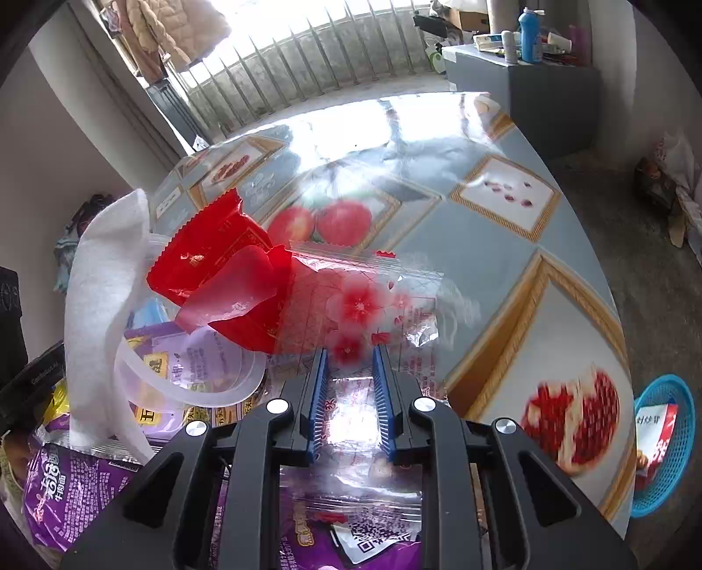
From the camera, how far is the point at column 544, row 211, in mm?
143

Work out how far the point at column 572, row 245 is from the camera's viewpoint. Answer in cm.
12.6

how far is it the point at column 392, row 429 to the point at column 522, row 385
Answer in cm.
7.7

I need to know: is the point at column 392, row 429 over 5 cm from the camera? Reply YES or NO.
YES

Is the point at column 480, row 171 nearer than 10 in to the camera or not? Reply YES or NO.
YES

